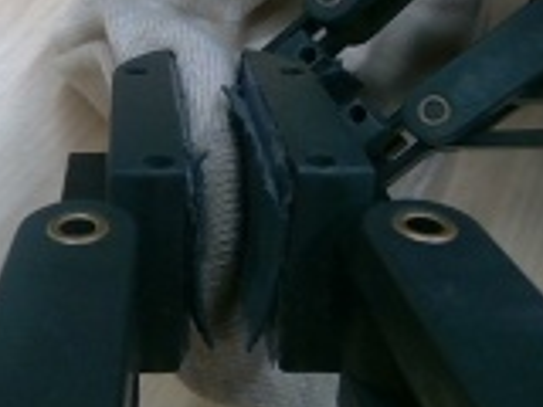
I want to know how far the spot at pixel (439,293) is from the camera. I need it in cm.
6.7 cm.
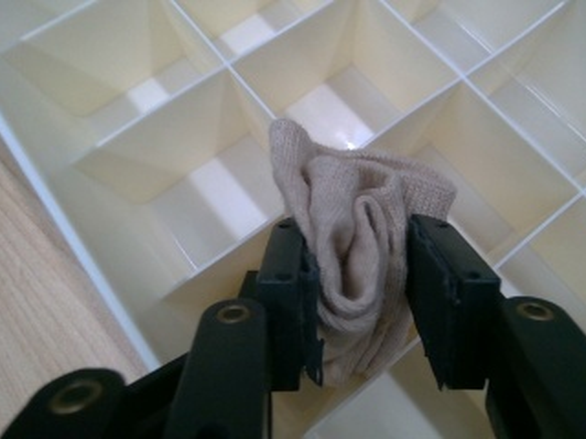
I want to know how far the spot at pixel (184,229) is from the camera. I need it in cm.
17.8 cm.
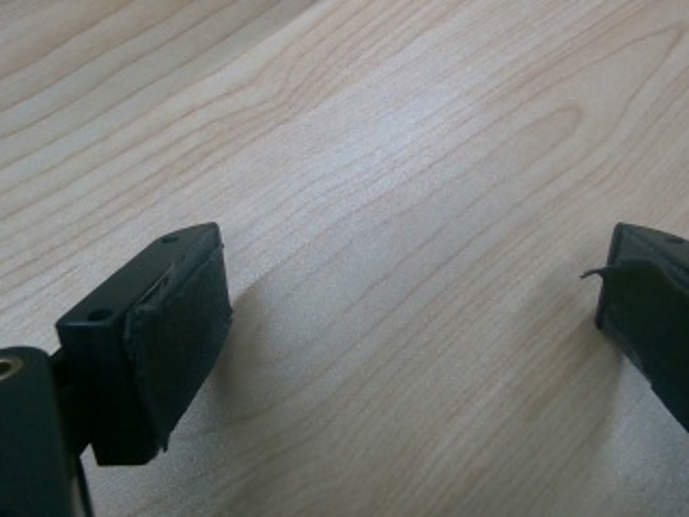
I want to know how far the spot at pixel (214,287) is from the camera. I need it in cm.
8.7 cm.
